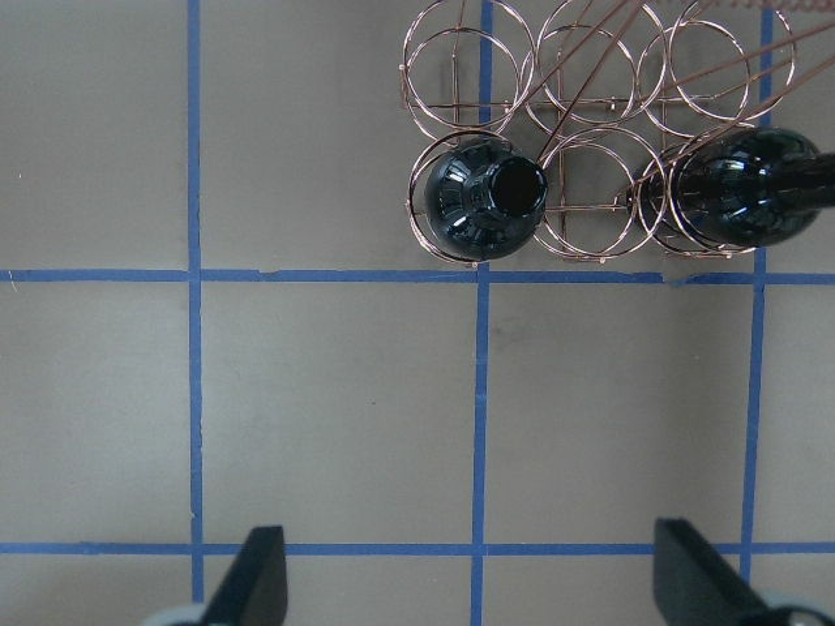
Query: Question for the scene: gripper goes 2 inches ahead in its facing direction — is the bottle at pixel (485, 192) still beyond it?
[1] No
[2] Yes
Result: 2
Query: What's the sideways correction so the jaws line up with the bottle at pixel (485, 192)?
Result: Right: 16 millimeters
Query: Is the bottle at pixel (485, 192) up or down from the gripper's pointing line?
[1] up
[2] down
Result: 1
